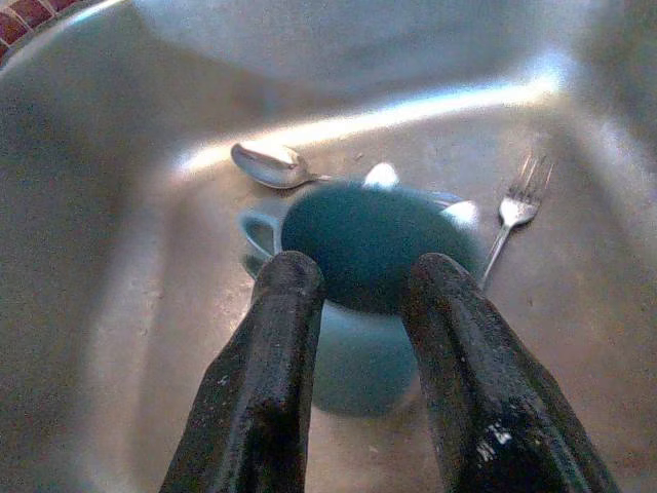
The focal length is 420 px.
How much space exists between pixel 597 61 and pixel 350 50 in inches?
6.55

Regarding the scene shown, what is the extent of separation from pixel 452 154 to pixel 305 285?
9.97 inches

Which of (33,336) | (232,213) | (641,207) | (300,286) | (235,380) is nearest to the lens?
(235,380)

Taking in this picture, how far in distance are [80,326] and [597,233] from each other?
1.039ft

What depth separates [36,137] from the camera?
0.779ft

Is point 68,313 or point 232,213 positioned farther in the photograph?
point 232,213

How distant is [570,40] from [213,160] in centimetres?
27.1

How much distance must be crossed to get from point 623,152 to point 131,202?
1.110ft

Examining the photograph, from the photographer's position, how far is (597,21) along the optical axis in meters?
0.26

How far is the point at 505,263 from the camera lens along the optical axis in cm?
25.5

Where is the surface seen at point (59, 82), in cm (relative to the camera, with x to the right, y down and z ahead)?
(-16.5, -9.8, 24.9)

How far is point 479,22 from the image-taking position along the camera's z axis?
27.2 cm

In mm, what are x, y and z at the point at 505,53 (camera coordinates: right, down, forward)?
(125, -135, 290)

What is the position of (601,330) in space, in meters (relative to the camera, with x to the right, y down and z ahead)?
(0.150, 0.048, 0.225)

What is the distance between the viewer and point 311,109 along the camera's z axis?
0.32 m

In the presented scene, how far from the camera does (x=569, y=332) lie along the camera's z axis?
8.97 inches

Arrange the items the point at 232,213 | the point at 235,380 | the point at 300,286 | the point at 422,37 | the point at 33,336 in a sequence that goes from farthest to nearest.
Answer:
1. the point at 232,213
2. the point at 422,37
3. the point at 33,336
4. the point at 300,286
5. the point at 235,380

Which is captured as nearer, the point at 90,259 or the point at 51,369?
the point at 51,369

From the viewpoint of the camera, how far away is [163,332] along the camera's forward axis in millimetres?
276

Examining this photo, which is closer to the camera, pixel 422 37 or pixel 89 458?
pixel 89 458

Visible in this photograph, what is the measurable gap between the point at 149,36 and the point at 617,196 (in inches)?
12.45

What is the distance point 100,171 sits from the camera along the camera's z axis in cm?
27.6

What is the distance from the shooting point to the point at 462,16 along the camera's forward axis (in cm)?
26.9
